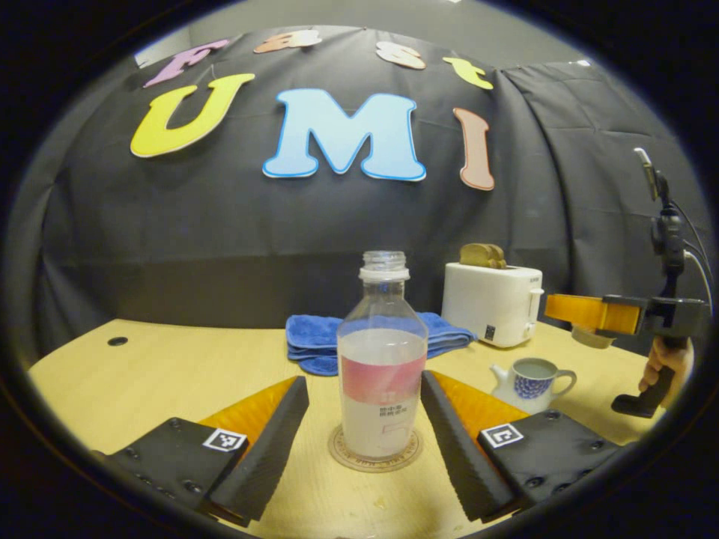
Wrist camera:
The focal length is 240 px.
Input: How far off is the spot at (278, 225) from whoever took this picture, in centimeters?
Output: 47 cm
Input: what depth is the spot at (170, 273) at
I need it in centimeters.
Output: 42 cm
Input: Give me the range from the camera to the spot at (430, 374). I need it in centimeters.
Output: 13 cm
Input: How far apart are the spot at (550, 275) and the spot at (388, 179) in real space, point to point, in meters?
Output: 0.67 m
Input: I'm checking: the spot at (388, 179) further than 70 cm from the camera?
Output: nope
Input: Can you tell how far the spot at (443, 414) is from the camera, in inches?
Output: 3 in
